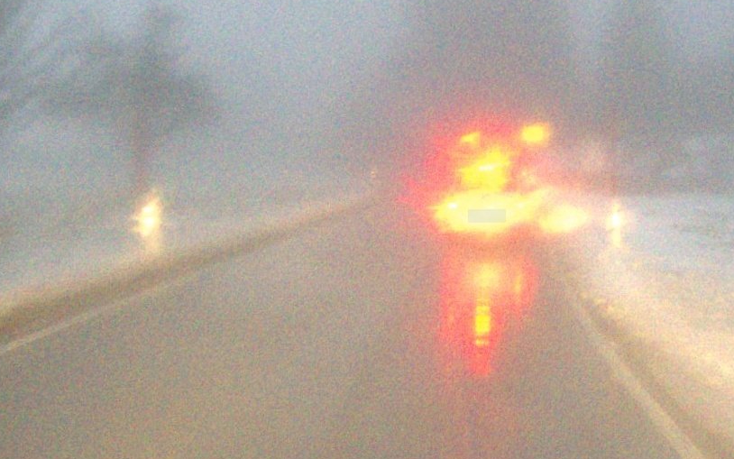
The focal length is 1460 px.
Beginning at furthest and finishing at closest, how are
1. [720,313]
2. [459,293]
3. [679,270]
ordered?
[459,293] > [679,270] > [720,313]

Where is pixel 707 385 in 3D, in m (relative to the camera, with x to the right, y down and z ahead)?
(2.50, 1.09, 10.69)

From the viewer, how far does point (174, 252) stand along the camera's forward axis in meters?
21.9

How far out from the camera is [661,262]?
19636 millimetres

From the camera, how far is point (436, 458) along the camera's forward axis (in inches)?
299

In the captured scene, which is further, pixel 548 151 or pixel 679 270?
pixel 548 151

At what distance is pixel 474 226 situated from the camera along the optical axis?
26.5m

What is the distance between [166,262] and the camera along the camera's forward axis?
20.8m

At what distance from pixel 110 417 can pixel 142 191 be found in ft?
40.7

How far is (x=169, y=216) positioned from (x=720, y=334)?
10.5 meters

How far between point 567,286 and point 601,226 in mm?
2968

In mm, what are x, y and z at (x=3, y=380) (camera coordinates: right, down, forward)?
(-2506, 984, 10125)

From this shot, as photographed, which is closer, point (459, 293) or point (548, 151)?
point (459, 293)

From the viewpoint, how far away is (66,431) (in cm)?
820

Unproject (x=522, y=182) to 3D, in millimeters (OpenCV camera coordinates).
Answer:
(2846, -820, 26653)

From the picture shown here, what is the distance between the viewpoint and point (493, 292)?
26537 millimetres

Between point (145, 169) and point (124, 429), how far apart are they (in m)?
13.1

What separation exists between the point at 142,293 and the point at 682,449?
9.15m

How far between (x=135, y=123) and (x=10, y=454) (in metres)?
13.6

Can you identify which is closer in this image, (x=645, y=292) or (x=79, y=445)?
(x=79, y=445)

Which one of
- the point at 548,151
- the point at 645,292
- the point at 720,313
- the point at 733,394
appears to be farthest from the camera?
the point at 548,151

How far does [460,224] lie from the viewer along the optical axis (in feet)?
87.3

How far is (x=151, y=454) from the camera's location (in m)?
7.58
